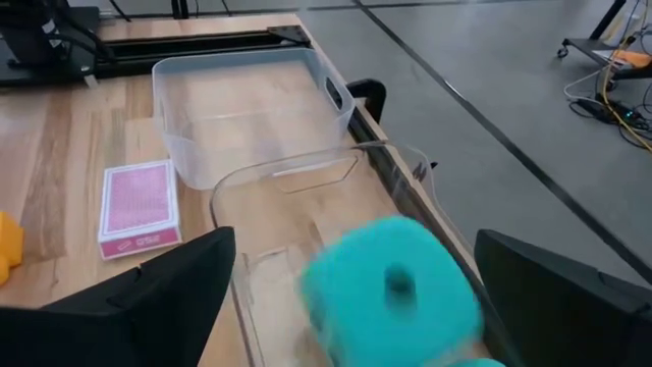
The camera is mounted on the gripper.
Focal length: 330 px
Along the viewing direction, how far away is the pink-backed paper card? (Unit: m) Answer in JSON.
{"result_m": 0.302}
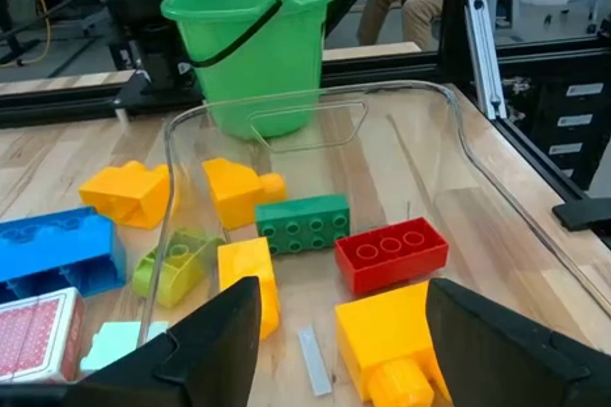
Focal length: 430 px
Along the viewing direction, how far away is the pink-backed card? (Unit: m) Answer in JSON.
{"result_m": 0.239}
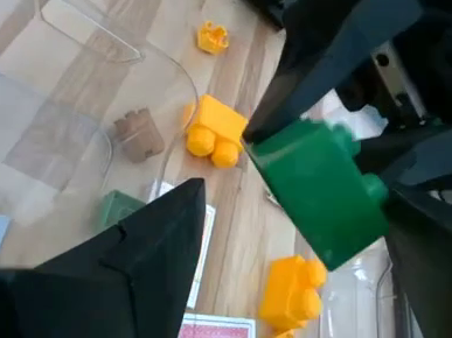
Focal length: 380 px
Along the viewing direction, how far away is the small green plastic building brick at (332, 197)? (Unit: m) Answer in JSON.
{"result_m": 0.094}
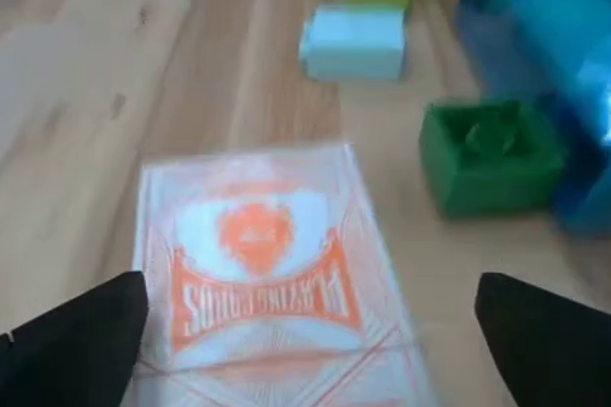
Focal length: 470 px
Along the viewing direction, how far away is the small green brick at (491, 150)? (Unit: m) Answer in JSON.
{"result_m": 0.141}
